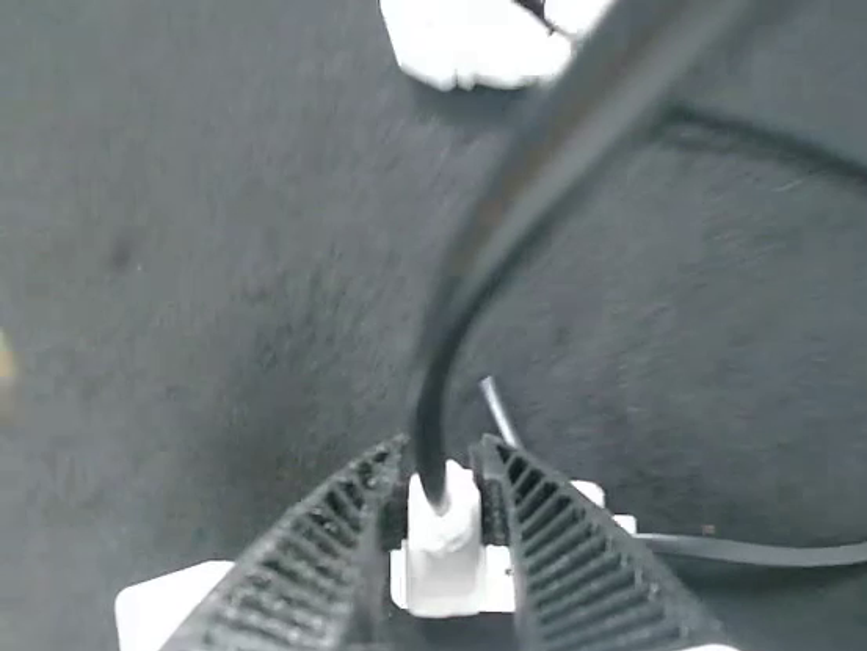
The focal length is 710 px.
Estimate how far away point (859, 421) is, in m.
0.18
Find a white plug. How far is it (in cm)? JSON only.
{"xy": [441, 526], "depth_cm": 11.9}
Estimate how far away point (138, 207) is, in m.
0.23
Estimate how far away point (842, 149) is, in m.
0.20
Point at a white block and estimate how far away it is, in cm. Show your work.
Position in the image: (450, 585)
Endpoints: (406, 539), (480, 539)
Apparent size = 480 - 406 = 74 px
Real size: about 1.2 cm
Distance from the camera = focal length * real size / apparent size = 710 * 1.2 / 74 = 11.5 cm
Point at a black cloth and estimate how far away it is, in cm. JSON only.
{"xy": [190, 236], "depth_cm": 22.1}
